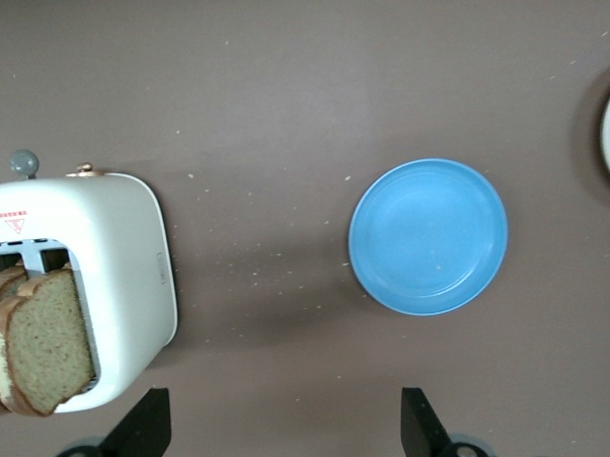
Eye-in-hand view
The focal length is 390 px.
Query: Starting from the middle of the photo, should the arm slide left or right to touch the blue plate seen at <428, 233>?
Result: right
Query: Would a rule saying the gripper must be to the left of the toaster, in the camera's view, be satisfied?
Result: no
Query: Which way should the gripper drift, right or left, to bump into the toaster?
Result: left
